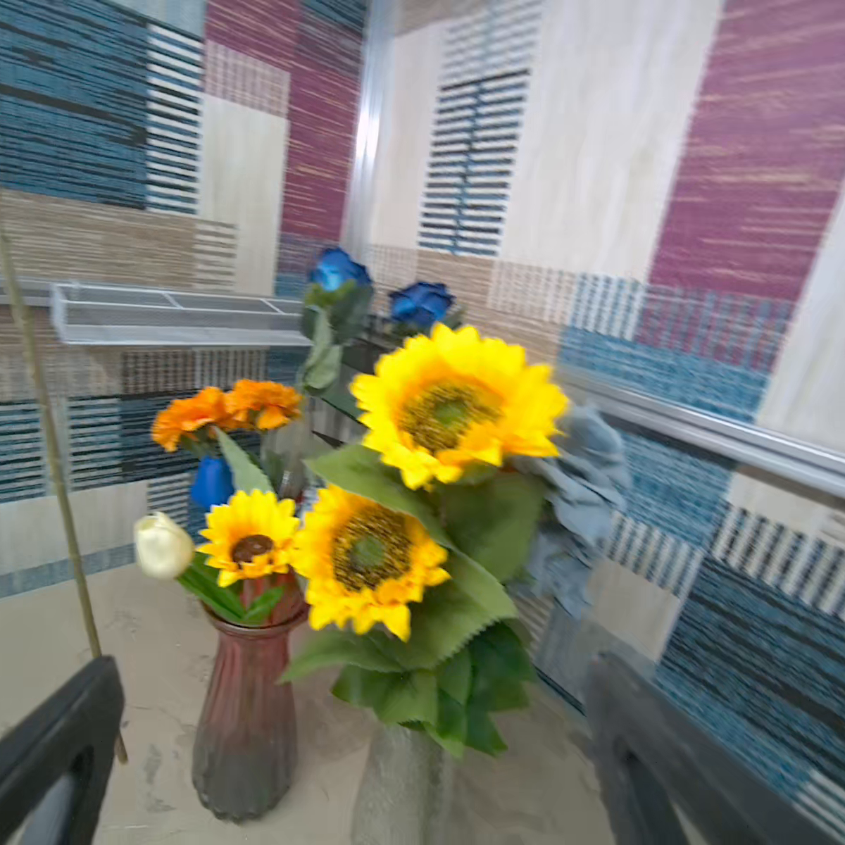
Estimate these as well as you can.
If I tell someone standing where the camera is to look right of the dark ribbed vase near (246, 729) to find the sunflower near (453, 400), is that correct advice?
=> Yes
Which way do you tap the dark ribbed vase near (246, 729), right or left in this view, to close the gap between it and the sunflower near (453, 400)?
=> Right
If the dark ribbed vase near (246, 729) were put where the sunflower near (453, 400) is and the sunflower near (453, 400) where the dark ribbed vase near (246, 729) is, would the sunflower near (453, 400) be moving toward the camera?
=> No
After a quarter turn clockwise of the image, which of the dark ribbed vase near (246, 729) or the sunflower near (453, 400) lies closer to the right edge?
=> The sunflower
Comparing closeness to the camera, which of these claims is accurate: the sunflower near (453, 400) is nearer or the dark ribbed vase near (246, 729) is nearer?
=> The sunflower is nearer
